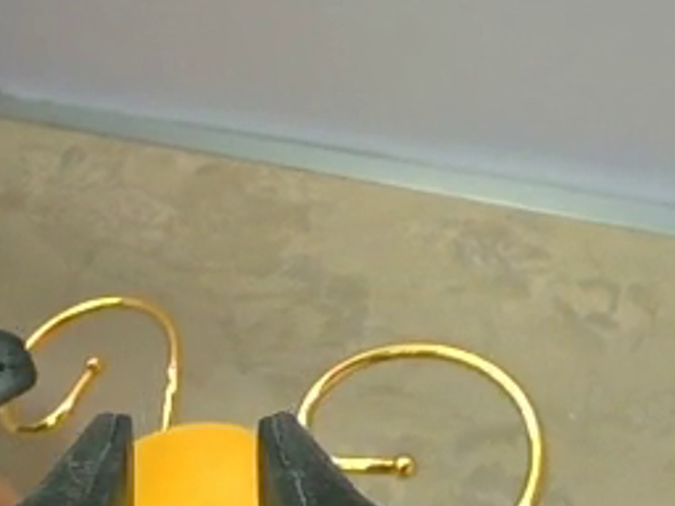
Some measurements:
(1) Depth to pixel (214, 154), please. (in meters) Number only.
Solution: 0.782
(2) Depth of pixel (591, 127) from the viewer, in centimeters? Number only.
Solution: 65.4
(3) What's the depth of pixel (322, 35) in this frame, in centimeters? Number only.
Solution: 68.2
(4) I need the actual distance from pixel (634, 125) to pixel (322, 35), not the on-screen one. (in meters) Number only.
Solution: 0.199
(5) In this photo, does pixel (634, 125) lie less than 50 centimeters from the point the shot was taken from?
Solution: No.
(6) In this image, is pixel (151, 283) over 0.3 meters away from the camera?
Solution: Yes.
